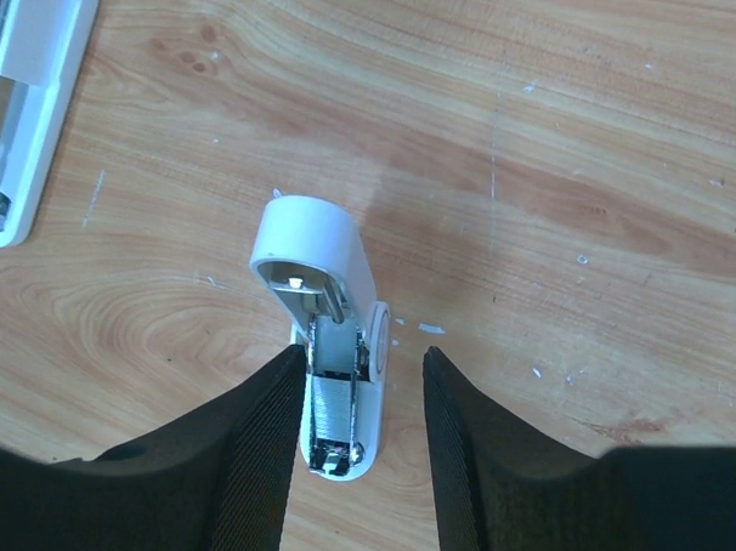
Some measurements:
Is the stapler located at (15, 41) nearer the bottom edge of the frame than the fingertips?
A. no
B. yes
A

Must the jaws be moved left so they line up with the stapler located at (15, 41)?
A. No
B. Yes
B

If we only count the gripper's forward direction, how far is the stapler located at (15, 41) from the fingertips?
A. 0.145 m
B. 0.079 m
B

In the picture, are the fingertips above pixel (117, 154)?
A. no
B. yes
A

